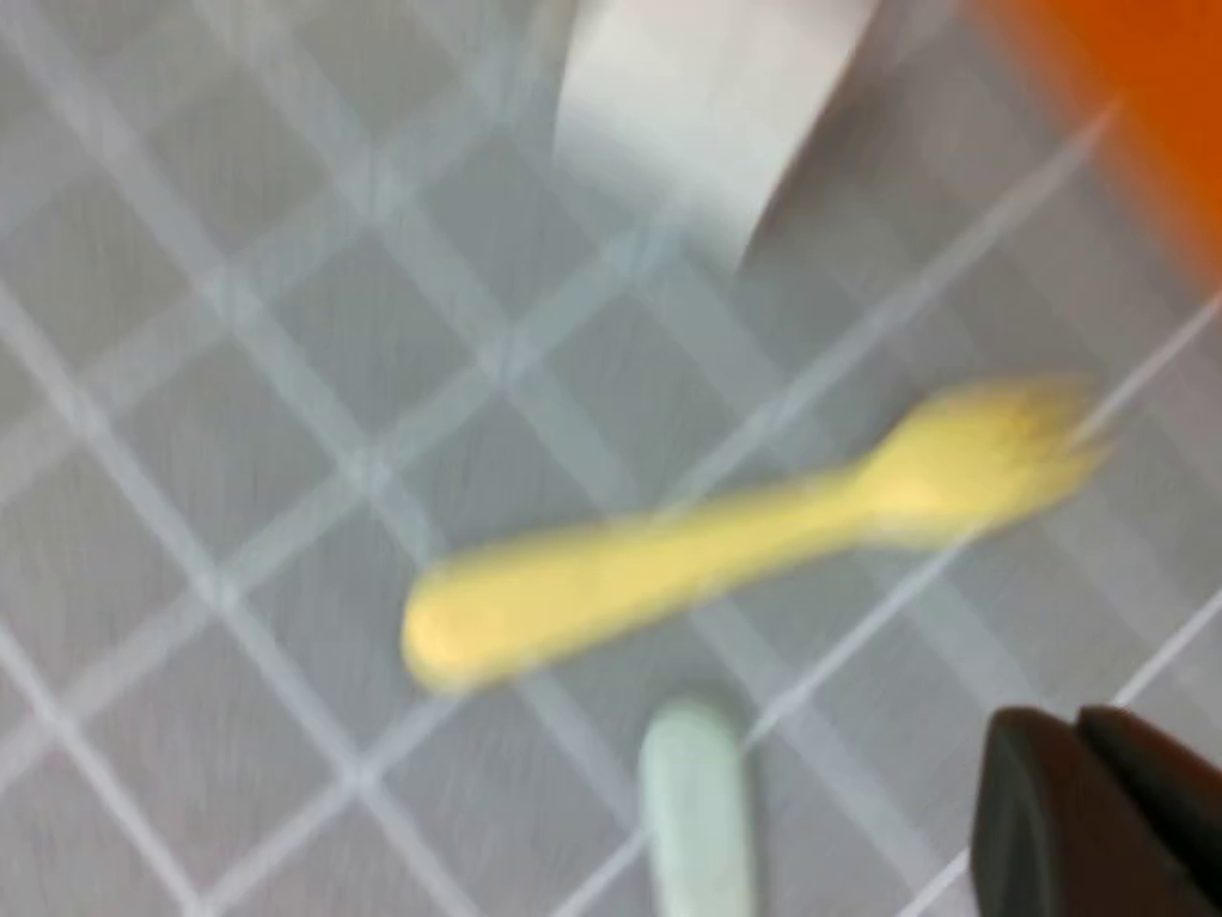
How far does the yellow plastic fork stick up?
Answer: 0.016 meters
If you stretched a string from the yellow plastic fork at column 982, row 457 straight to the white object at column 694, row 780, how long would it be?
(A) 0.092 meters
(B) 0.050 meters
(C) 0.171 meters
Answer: A
